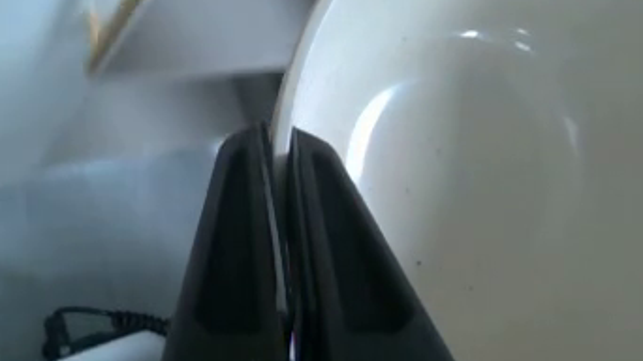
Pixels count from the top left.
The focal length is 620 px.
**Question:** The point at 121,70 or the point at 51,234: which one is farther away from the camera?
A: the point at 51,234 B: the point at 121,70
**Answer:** A: the point at 51,234

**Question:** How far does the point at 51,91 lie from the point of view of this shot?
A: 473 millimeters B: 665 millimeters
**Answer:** A: 473 millimeters

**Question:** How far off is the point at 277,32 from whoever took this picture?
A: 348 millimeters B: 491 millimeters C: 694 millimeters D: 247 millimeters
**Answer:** C: 694 millimeters

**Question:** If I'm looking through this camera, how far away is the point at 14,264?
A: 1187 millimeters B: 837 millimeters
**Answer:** B: 837 millimeters

